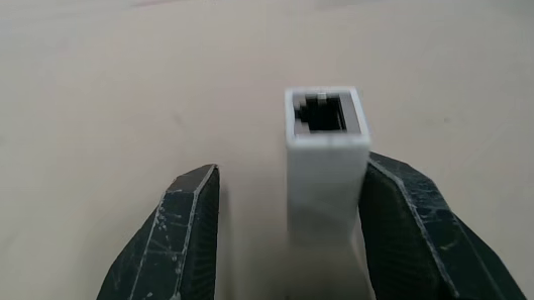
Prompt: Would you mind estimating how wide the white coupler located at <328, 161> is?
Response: roughly 1.7 cm

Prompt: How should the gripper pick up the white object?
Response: Center the fingers around it, then close gently on its opposite sides.

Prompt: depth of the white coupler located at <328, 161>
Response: roughly 8.3 cm

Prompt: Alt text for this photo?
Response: White socket-ended block between dark gripper fingers

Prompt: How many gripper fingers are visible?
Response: Two

